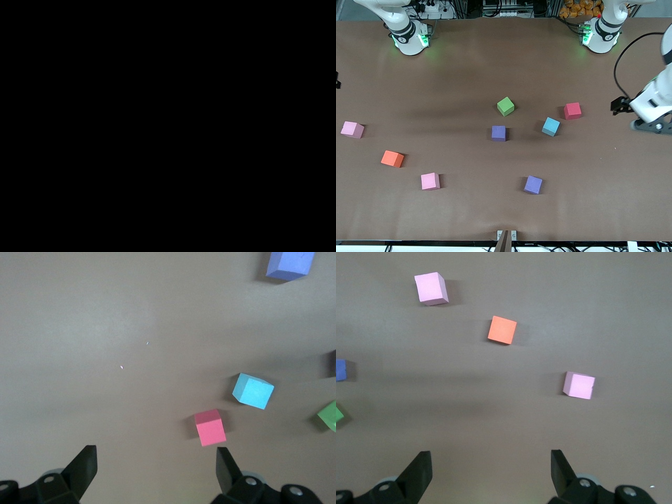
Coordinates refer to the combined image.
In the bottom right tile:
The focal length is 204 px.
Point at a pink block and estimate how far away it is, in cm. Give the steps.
Position in the image: (579, 384)
Edges: (564, 382), (592, 388)
Size in the image = sqrt((592 - 564)^2 + (388 - 382)^2) = 29 px
Actual size: about 7.8 cm
Distance = focal length * actual size / size in the image = 204 * 7.8 / 29 = 54.9 cm
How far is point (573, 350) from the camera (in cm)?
59.1
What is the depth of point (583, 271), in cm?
55.8
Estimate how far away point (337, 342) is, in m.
0.583
